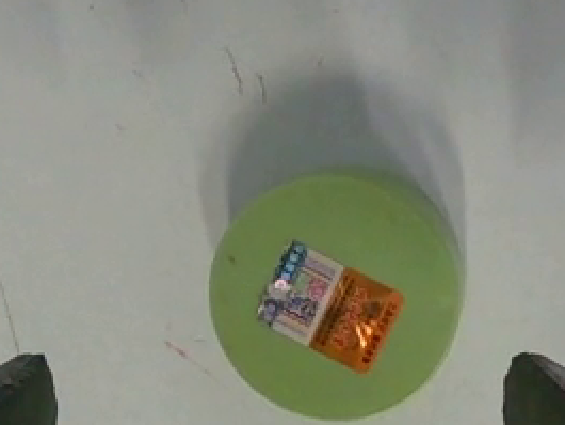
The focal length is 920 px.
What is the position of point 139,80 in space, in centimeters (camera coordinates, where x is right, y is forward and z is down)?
(-3.0, 19.7, -2.8)

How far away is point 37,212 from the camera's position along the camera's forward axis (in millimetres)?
208

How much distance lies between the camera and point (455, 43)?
18.1 centimetres

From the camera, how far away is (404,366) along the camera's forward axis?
176 millimetres

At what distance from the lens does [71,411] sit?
0.700 feet

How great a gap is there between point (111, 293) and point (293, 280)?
0.05m

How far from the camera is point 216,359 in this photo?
203 mm

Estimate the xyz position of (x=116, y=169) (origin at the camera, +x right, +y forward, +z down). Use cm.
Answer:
(-3.6, 20.2, -0.9)

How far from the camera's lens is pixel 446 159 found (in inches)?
7.27

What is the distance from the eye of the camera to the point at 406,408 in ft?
0.64

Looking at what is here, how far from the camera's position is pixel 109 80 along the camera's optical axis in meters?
0.20

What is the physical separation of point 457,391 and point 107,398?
0.08 m

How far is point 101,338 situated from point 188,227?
0.113ft

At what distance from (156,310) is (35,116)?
0.166 ft

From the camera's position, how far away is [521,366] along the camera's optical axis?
0.14m

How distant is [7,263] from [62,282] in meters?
0.01

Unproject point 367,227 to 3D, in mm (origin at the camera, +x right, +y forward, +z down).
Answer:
(16, 174, 3)
